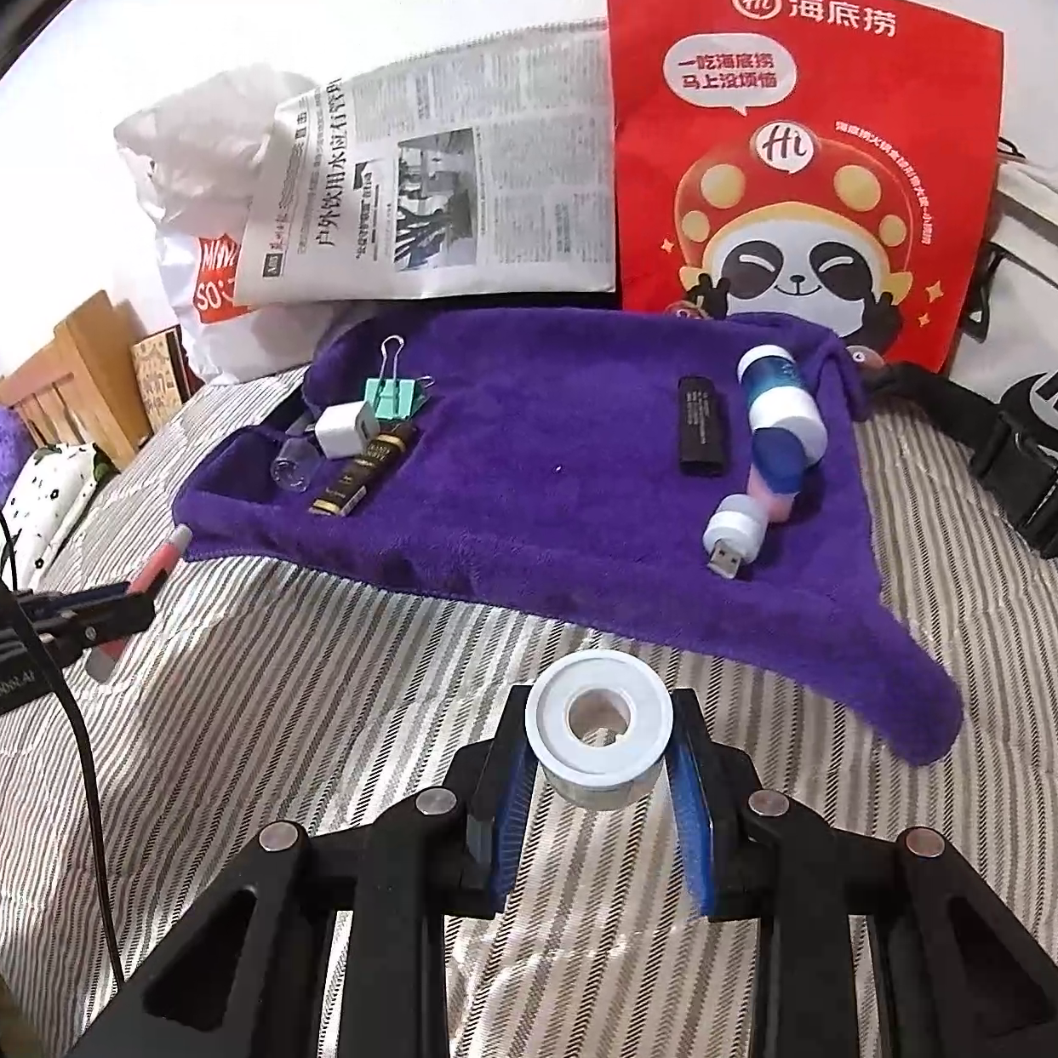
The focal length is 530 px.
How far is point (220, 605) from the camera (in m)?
0.223
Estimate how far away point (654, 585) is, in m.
0.172
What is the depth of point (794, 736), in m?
0.169
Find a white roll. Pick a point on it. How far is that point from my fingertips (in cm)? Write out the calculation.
Where the fingertips would meet: at (607, 712), depth ≈ 12.9 cm
White roll: at (598, 688), depth ≈ 10.6 cm
Forward = object depth - fingertip depth = 10.6 - 12.9 = -2.3 cm
Right of the fingertips ≈ -0.2 cm
Down from the fingertips ≈ -1.2 cm
Total distance = sqrt(forward^2 + right^2 + down^2) = sqrt((-2.3)^2 + (-0.2)^2 + (-1.2)^2) = 2.6 cm
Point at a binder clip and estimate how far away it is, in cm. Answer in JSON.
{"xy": [395, 399], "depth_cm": 29.4}
